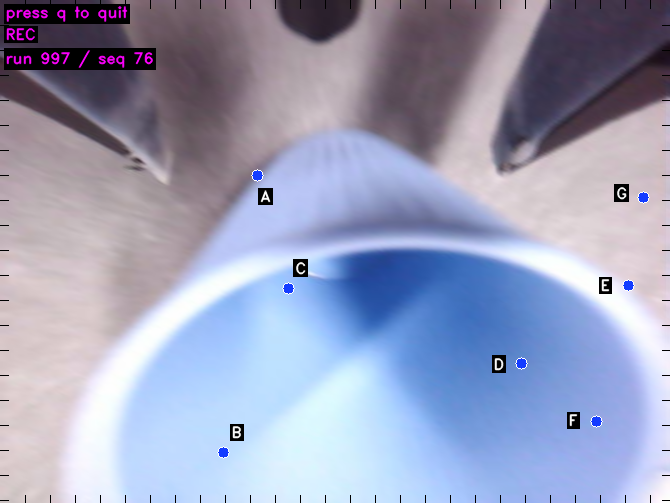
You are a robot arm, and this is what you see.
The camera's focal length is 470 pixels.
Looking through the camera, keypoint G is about 7 inches away.
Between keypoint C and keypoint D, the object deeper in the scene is keypoint C.
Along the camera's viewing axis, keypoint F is 3 inches out.
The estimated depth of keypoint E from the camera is 7 inches.
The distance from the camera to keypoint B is 4 inches.
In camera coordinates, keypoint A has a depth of 6 inches.
